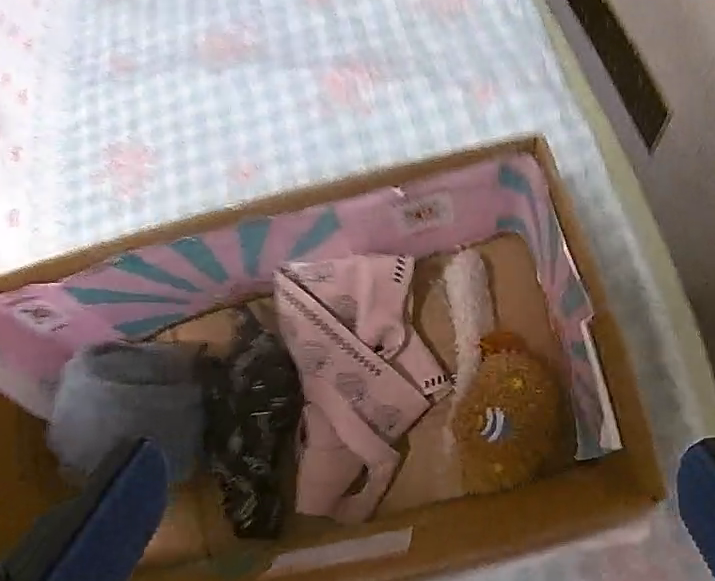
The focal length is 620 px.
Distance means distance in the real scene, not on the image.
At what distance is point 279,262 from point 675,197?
45.9 centimetres

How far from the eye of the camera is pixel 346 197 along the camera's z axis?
27.2cm

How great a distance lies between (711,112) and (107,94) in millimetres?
503

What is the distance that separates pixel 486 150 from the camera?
25.9 cm

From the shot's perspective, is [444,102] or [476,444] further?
[444,102]

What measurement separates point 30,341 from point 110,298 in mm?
61

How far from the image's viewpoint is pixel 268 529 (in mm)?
299

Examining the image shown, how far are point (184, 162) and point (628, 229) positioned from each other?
28.4 centimetres

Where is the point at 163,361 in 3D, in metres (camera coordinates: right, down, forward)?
(-0.100, 0.037, 0.304)

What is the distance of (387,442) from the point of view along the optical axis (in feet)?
0.98

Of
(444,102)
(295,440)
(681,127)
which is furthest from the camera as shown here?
(681,127)

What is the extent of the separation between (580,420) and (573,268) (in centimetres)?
8.4

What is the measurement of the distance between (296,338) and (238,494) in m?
0.09

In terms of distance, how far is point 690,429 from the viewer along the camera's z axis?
0.923 feet

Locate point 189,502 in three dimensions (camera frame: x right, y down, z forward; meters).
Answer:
(-0.096, 0.119, 0.324)

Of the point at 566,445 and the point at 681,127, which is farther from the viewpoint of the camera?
the point at 681,127

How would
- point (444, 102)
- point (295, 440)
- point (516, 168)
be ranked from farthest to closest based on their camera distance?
1. point (444, 102)
2. point (295, 440)
3. point (516, 168)

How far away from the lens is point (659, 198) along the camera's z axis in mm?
608

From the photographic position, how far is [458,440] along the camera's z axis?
0.29 meters

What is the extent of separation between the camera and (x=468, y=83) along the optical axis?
374mm

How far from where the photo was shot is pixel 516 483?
27.6cm

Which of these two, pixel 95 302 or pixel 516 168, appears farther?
pixel 95 302

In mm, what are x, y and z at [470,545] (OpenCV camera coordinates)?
(41, 97, 216)
